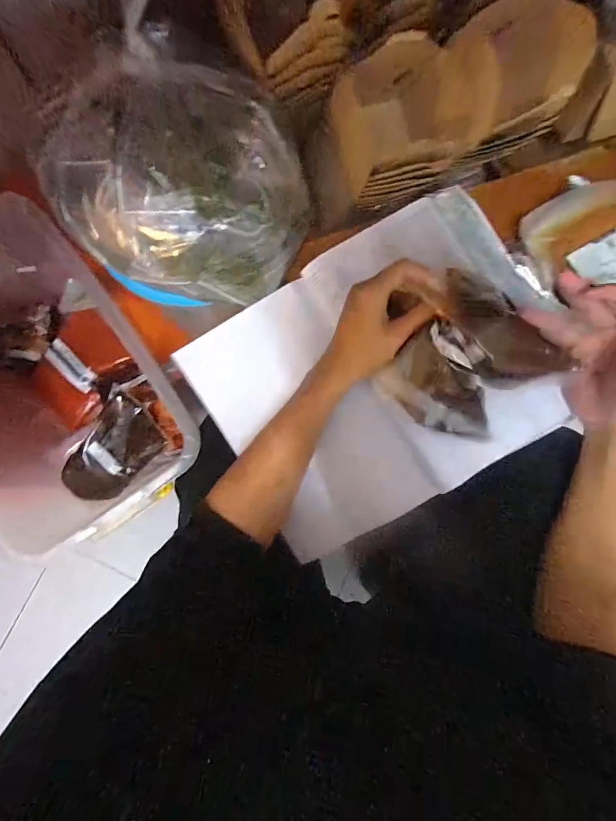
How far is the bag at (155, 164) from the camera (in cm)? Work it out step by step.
Edges: (37, 178), (304, 178)
Actual size: about 27.5 cm
Size in pixels = 304 - 37 = 267 px
Focal length: about 380 px
Distance = focal length * actual size / size in pixels = 380 * 27.5 / 267 = 39.1 cm
